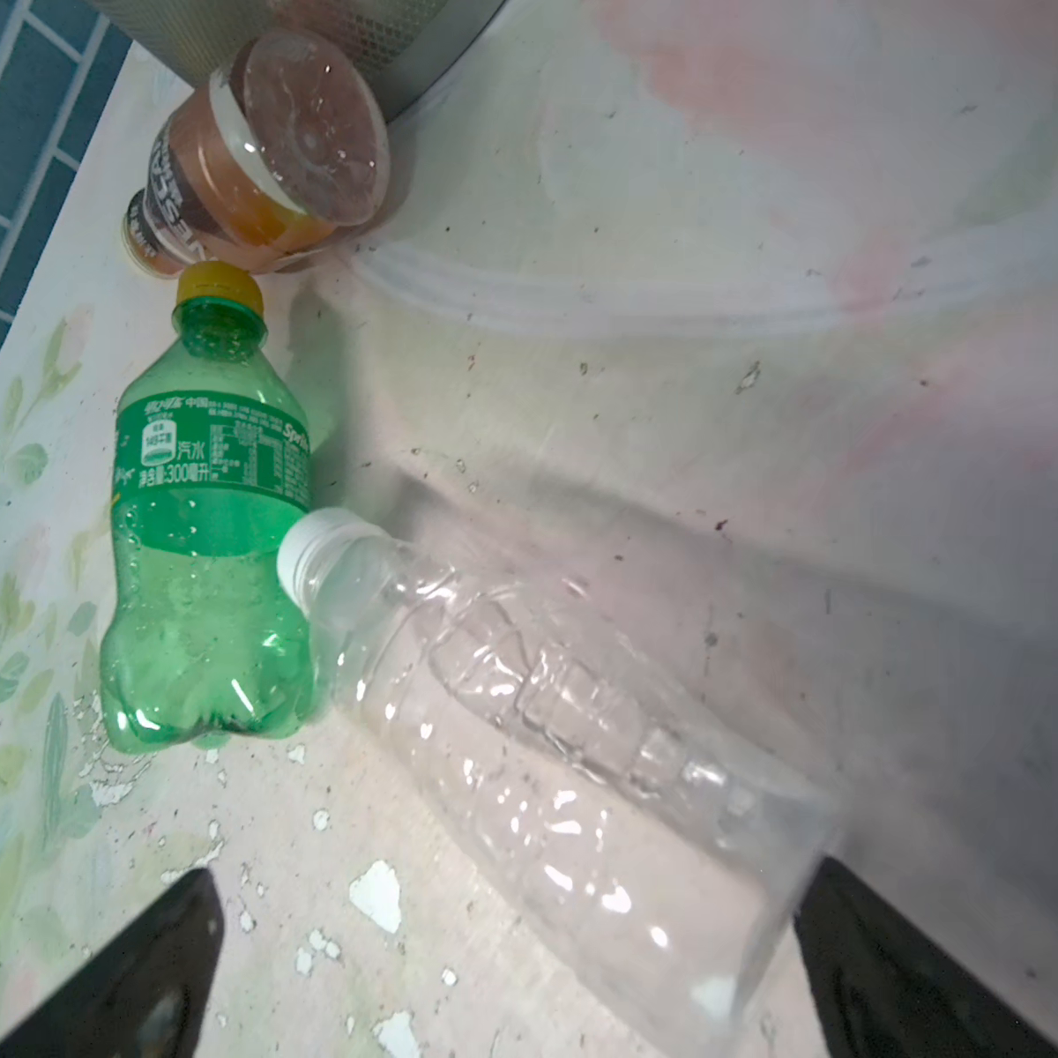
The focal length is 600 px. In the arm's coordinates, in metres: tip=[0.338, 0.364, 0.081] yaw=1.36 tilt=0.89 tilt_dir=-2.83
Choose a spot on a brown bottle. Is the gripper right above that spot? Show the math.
Brown bottle: pixel (267, 163)
Where the gripper would land: (632, 836)
Gap right in the picture ~ -0.085 m
Gap up in the picture ~ 0.185 m
Picture right, in the arm's axes = (cos(yaw), sin(yaw)) = (cos(1.36), sin(1.36)) = (0.209, 0.978)
Picture up, in the arm's axes = (-sin(yaw), cos(yaw)) = (-0.978, 0.209)
Move = gap right * picture right + gap up * picture up = -0.085 * (0.209, 0.978) + 0.185 * (-0.978, 0.209) = (-0.199, -0.044) m
Goal = tip + move = (0.338, 0.364) + (-0.199, -0.044) = (0.139, 0.320) m
Distance to move = sqrt((-0.199)**2 + (-0.044)**2) = 0.204 m
Lined up (within 0.02 m)? 0.204 >= 0.02, so no
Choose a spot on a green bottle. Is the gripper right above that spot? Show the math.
Green bottle: pixel (208, 637)
Where the gripper would land: (632, 836)
Gap right in the picture ~ -0.108 m
Gap up in the picture ~ 0.049 m
Picture right, in the arm's axes = (cos(yaw), sin(yaw)) = (cos(1.36), sin(1.36)) = (0.209, 0.978)
Picture up, in the arm's axes = (-sin(yaw), cos(yaw)) = (-0.978, 0.209)
Move = gap right * picture right + gap up * picture up = -0.108 * (0.209, 0.978) + 0.049 * (-0.978, 0.209) = (-0.070, -0.095) m
Goal = tip + move = (0.338, 0.364) + (-0.070, -0.095) = (0.268, 0.269) m
Distance to move = sqrt((-0.070)**2 + (-0.095)**2) = 0.118 m
Lined up (within 0.02 m)? 0.118 >= 0.02, so no
